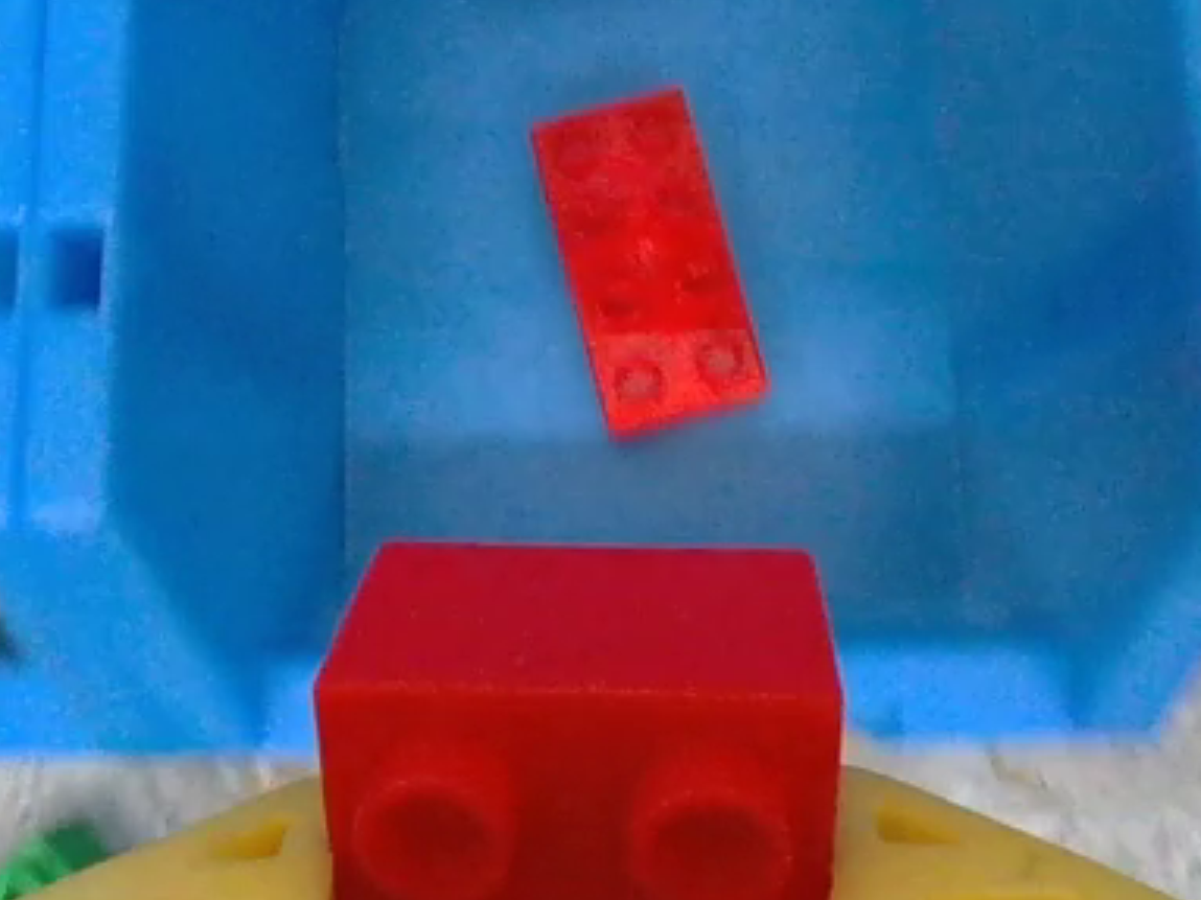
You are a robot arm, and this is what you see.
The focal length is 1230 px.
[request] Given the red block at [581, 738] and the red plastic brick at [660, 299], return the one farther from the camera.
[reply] red plastic brick
